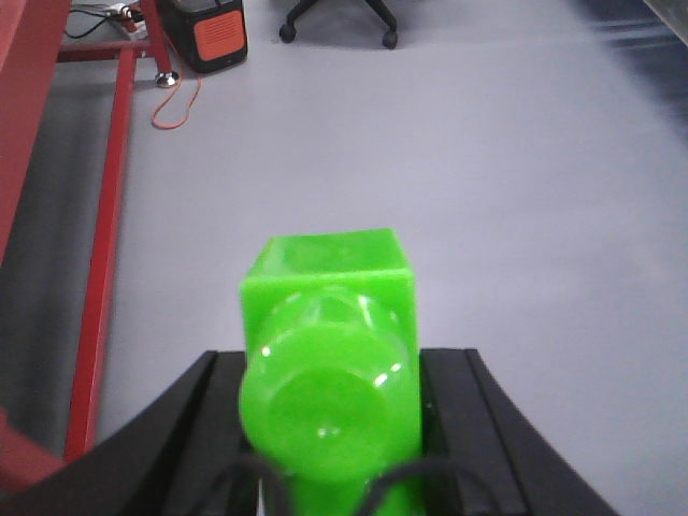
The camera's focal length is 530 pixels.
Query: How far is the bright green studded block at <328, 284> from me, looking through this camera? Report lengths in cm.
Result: Maybe 10.4 centimeters.
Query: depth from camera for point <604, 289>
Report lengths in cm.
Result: That's 135.8 centimeters.
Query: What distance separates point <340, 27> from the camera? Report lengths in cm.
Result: It's about 200.2 centimeters away.
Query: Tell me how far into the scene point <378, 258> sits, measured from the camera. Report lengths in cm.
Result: The depth is 11.4 centimeters.
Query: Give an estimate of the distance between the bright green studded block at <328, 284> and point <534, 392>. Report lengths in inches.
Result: It comes to 48.5 inches.
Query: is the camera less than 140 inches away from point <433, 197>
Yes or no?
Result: Yes.
